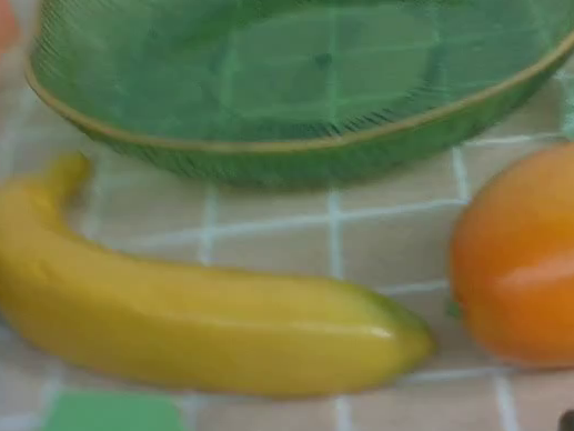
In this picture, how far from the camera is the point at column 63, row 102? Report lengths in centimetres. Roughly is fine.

42 cm.

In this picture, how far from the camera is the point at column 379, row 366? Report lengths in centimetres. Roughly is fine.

30 cm.

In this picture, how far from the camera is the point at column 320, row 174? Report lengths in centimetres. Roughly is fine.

37 cm.

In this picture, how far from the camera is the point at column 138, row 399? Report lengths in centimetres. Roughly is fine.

27 cm.

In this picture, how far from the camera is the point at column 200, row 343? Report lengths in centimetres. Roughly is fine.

30 cm.

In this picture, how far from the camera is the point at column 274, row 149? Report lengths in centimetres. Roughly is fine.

35 cm.

